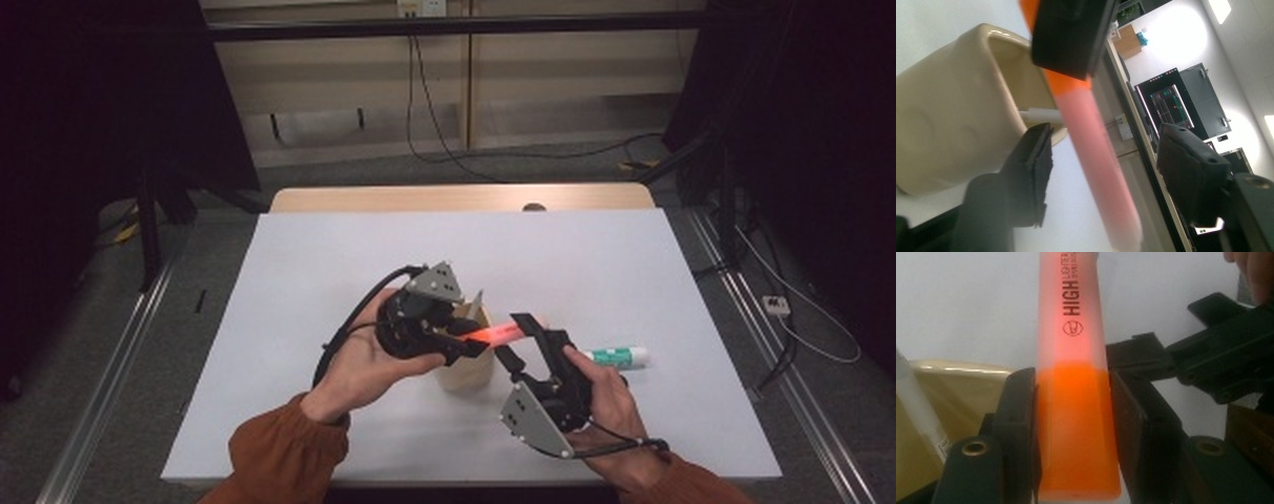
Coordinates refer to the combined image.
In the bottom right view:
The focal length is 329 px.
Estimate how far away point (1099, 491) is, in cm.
7.7
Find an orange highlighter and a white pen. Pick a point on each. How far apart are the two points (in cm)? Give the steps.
Orange highlighter: pixel (1075, 398), depth ≈ 8.8 cm
White pen: pixel (911, 394), depth ≈ 15.0 cm
Gap in the image plane ≈ 6.9 cm
Depth gap = 15.0 − 8.8 = 6.2 cm
Distance = √(gap in the image plane² + depth gap²) = √(6.9² + 6.2²) = 9.3 cm
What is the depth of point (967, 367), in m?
0.156
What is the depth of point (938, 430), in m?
0.164
